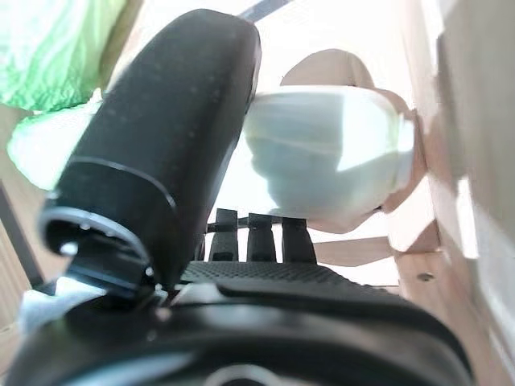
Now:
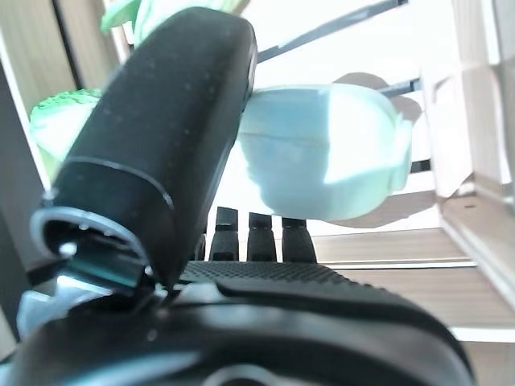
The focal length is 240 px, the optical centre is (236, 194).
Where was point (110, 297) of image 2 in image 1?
on the gripper
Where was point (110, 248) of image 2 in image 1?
on the gripper
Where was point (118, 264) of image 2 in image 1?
on the gripper
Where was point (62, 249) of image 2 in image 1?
on the gripper
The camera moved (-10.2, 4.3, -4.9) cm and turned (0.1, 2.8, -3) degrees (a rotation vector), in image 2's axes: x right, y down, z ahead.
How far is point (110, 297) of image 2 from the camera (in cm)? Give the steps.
Same point in image 1: it moves with the camera, so can't triangulate
Depth: about 5.1 cm
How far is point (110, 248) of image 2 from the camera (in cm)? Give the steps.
Same point in image 1: it moves with the camera, so can't triangulate
Depth: about 5.2 cm
